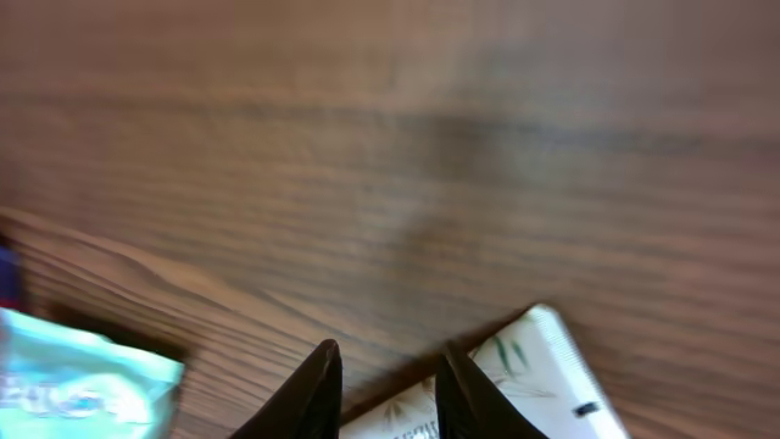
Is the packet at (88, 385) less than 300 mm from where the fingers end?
Yes

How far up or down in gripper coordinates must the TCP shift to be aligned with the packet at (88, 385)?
64 mm down

